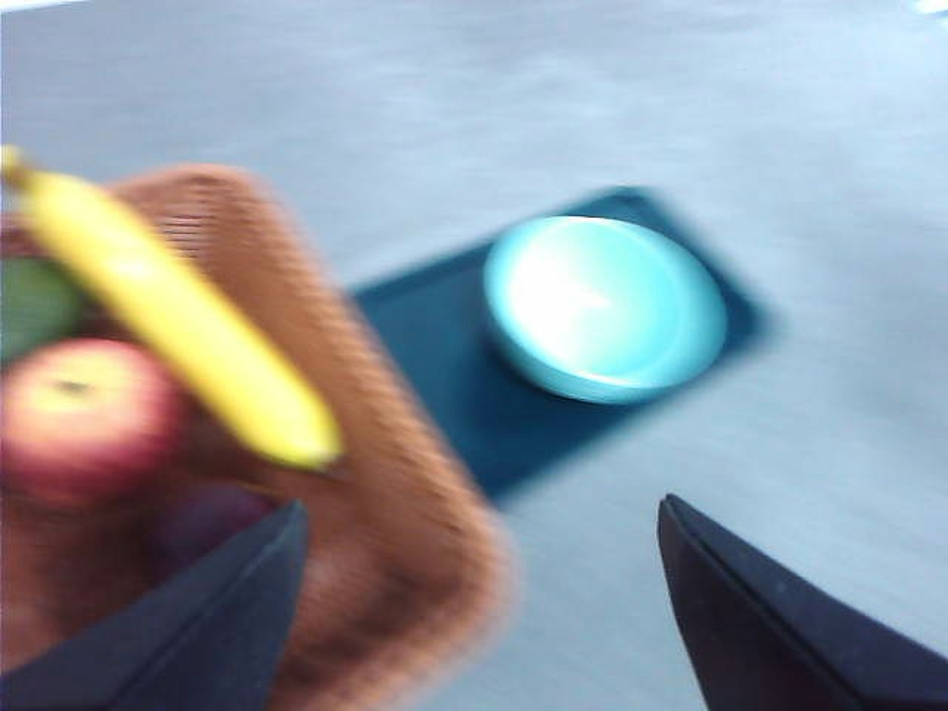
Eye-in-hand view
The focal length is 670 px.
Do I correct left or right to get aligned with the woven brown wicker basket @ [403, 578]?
left

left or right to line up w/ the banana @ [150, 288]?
left

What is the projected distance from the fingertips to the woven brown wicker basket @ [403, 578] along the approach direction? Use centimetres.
15.0 centimetres

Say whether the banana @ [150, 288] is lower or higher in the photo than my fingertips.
higher

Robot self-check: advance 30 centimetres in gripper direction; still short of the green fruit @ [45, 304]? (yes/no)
no

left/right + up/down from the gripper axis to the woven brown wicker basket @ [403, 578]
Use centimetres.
left 3.9 centimetres, down 13.4 centimetres

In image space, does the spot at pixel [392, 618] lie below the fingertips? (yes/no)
yes

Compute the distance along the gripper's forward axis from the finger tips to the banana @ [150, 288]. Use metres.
0.209 metres

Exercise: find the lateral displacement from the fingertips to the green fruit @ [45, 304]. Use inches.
left 8.0 inches

